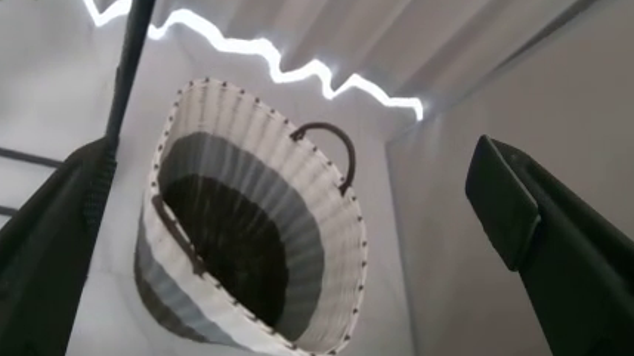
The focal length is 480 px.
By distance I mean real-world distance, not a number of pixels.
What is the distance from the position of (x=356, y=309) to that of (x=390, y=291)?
64.0cm

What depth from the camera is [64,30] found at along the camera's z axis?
1.254 m

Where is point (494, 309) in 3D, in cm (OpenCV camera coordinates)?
(40.4, 30.2, 115.7)

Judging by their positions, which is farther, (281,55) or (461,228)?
(281,55)

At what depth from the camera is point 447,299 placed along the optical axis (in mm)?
1281

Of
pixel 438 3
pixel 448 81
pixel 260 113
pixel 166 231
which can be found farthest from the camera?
pixel 448 81

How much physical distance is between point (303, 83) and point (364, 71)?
0.221m

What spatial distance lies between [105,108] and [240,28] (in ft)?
1.709

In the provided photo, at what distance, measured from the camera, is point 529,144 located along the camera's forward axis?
1227 mm

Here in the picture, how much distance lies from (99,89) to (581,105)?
119.7 centimetres

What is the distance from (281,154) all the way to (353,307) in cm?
33.8

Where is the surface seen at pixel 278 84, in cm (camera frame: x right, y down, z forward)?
(-13.0, -31.1, 157.4)

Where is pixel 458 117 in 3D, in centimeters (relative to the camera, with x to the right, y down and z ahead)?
(41.6, -18.2, 146.4)

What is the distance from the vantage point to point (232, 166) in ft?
3.470

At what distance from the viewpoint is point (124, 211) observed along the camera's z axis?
113.5 cm

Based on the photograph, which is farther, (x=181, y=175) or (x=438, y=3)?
(x=438, y=3)

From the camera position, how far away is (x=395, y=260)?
1466 millimetres

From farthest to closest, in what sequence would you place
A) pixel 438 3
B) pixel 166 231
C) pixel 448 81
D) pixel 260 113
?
1. pixel 448 81
2. pixel 438 3
3. pixel 260 113
4. pixel 166 231

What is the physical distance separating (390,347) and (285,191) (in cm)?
58.0

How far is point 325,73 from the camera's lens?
1.670 metres

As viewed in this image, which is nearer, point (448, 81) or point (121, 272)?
point (121, 272)

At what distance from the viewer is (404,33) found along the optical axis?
1524 mm

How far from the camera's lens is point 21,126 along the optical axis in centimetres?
109.0
